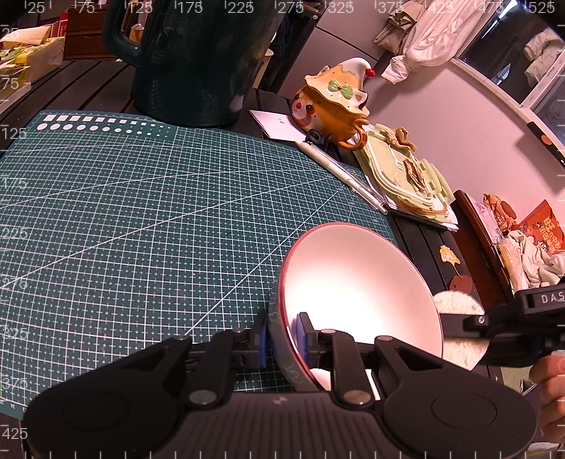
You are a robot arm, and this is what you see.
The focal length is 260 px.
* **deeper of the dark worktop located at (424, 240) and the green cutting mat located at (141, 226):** the dark worktop
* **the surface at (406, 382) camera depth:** 62 mm
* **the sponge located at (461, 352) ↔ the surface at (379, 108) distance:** 1643 mm
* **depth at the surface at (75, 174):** 161 mm
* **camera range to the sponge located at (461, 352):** 151 mm
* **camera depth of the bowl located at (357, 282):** 177 mm
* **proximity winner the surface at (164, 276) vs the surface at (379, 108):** the surface at (164, 276)
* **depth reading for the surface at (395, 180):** 350 mm
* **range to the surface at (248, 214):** 217 mm
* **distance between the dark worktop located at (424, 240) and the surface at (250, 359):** 330 mm
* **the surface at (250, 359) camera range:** 93 mm
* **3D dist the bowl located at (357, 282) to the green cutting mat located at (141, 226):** 158 mm
